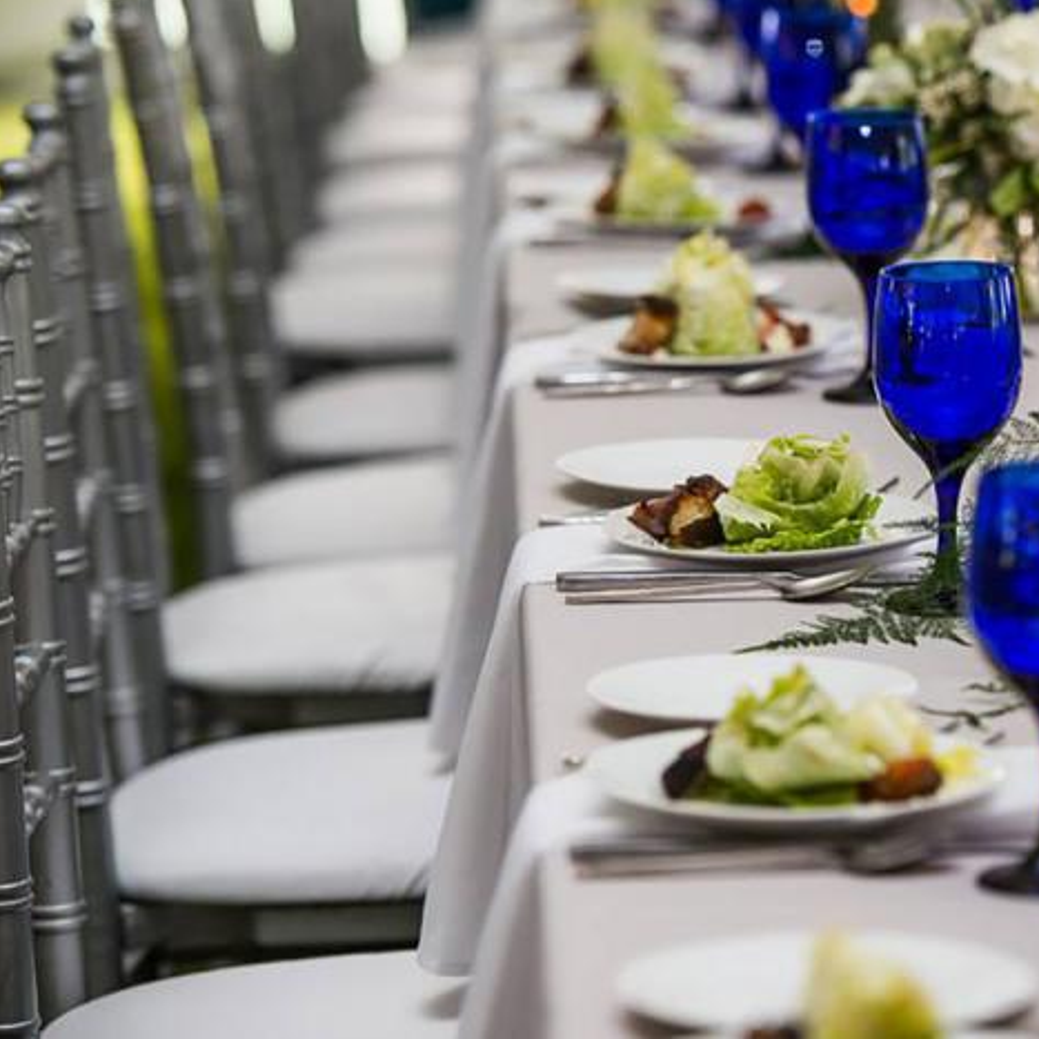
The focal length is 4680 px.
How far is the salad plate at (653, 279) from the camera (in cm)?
335.6
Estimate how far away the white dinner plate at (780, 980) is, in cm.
187.7
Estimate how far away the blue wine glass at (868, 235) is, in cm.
287.2
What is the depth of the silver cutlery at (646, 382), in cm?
301.3
